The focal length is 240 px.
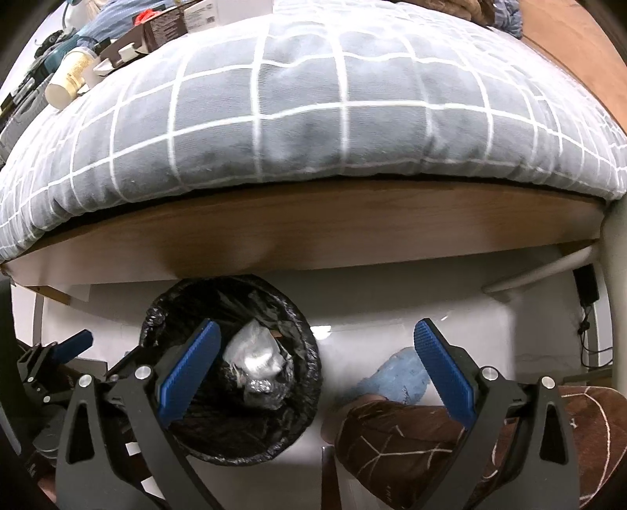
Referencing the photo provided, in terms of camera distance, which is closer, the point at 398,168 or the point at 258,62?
the point at 258,62

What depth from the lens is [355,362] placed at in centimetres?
51.5

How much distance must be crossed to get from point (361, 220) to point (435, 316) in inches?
18.00

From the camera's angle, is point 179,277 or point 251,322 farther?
point 251,322

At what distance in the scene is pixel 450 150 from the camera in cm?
12.1

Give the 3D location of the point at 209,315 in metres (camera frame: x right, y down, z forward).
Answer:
(-0.195, 0.105, 0.385)

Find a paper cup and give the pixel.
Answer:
[71, 79]

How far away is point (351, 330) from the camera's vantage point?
542 mm

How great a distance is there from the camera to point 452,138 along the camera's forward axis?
0.12 m

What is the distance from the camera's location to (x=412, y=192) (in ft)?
0.58

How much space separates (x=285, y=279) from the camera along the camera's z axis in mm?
587

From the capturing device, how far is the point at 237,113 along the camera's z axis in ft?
0.35

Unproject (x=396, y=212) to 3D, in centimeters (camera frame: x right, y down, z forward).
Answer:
(7.0, -3.9, 20.8)

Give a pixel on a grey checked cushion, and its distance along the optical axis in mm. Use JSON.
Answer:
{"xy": [314, 118], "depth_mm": 111}

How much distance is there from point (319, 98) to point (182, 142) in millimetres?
78

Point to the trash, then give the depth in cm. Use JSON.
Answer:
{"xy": [259, 361], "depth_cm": 39.7}

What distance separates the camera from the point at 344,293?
22.65 inches

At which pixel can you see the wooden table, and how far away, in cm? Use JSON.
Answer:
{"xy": [314, 228], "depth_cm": 22.4}

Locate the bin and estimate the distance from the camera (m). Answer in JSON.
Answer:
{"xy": [220, 436], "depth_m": 0.274}

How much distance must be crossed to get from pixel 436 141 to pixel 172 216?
20.7cm

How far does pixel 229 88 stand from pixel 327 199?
10.8 cm

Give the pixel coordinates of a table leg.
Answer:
[615, 275]

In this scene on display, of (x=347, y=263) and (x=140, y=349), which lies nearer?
(x=140, y=349)
